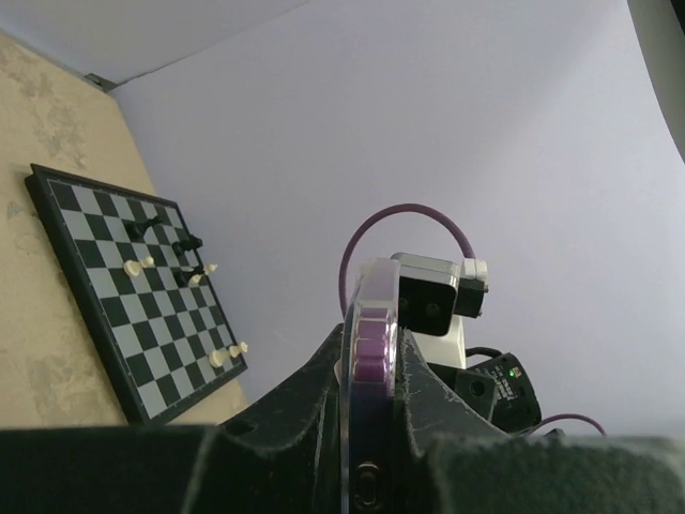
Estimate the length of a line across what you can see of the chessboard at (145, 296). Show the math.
Physical size ~ 31.2 cm
Edges: (95, 181), (192, 404)
Size in the image = sqrt((192 - 95)**2 + (404 - 181)**2) = 243 px
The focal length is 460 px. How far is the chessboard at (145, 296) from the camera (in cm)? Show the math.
Depth = focal length * physical size / size in the image = 460 * 31.2 / 243 = 59.1 cm
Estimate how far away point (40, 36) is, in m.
0.63
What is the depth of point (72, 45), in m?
0.68
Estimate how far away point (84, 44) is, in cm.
68.8
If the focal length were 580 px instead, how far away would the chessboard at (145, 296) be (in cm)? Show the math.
Depth = focal length * physical size / size in the image = 580 * 31.2 / 243 = 74.5 cm
